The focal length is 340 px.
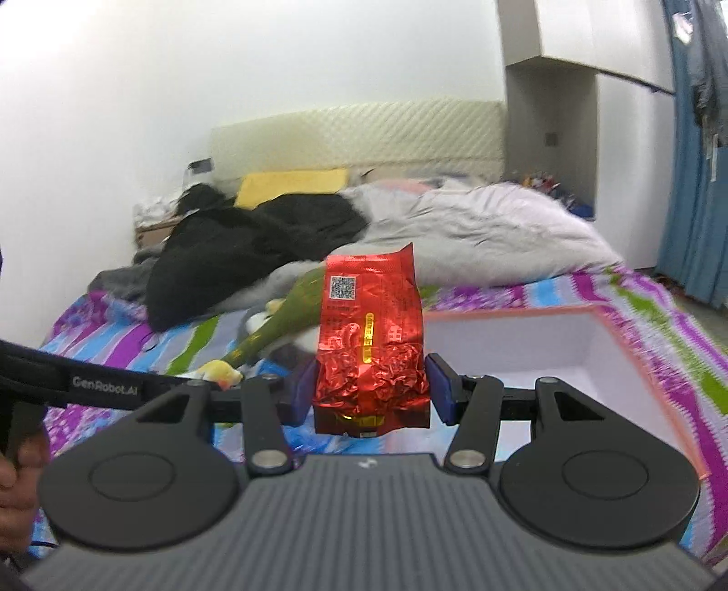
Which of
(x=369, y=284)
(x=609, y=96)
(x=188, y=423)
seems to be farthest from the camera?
(x=609, y=96)

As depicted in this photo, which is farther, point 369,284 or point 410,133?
point 410,133

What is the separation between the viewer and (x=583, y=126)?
4.940ft

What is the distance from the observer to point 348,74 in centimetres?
175.9

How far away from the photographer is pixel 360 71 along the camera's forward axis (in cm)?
175.0

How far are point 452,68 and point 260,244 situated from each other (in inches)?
67.76

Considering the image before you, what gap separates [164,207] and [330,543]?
212.6 centimetres

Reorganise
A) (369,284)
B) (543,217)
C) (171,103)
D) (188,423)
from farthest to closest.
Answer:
(171,103), (543,217), (369,284), (188,423)

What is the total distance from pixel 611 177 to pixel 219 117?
241.6 cm

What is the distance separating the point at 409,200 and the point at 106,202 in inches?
63.57

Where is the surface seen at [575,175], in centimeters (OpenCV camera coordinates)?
(125.1, -64.6, 171.2)

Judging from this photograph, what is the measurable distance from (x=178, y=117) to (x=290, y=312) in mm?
2102

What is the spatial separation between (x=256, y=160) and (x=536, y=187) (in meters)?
1.702

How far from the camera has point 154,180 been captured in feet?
6.015

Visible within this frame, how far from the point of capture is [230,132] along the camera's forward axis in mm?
1822

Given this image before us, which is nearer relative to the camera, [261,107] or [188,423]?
[188,423]

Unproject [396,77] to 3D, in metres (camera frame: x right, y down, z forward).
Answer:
(0.155, -1.219, 1.762)

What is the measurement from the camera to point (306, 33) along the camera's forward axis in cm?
164.1

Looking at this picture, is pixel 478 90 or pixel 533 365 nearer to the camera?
pixel 533 365

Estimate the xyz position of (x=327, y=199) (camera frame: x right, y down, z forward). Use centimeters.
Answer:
(-14.3, -27.3, 110.1)

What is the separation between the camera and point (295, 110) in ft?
6.057

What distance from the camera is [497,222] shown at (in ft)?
3.266

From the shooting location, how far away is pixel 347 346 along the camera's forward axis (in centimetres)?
14.5
